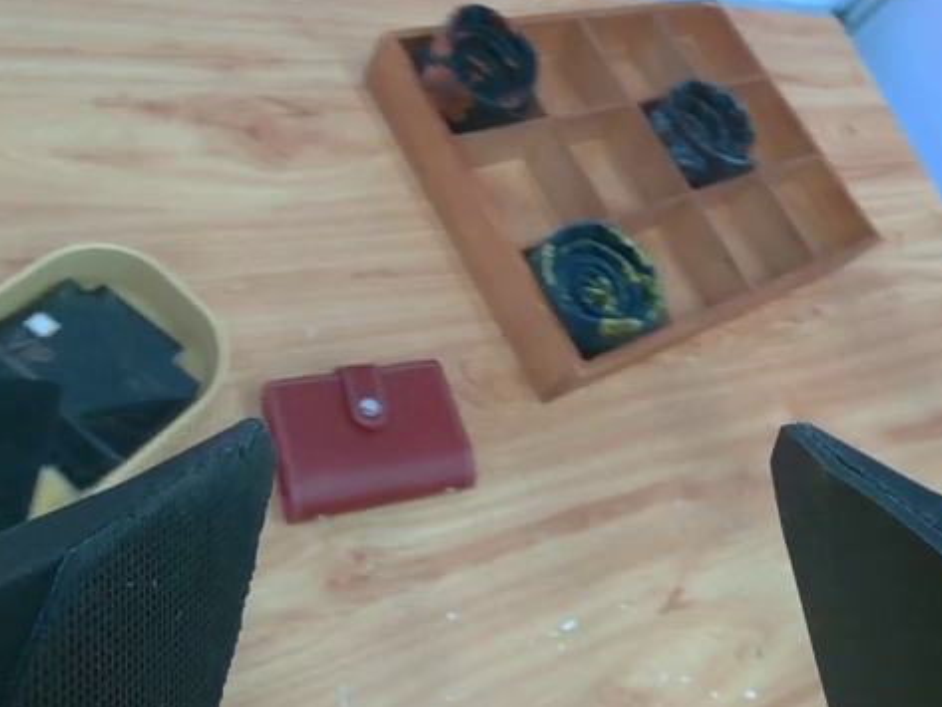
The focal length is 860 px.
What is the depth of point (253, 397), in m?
0.460
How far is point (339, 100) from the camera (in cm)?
57.8
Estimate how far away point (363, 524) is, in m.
0.456
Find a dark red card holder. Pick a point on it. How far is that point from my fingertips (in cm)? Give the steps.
Where the fingertips would meet: at (520, 421), depth ≈ 14.9 cm
Dark red card holder: at (365, 423), depth ≈ 45.4 cm
Ahead = object depth - fingertip depth = 45.4 - 14.9 = 30.5 cm
Right of the fingertips ≈ -8.3 cm
Down from the fingertips ≈ 3.9 cm
Distance = sqrt(ahead^2 + right^2 + down^2) = sqrt(30.5^2 + (-8.3)^2 + 3.9^2) = 31.8 cm
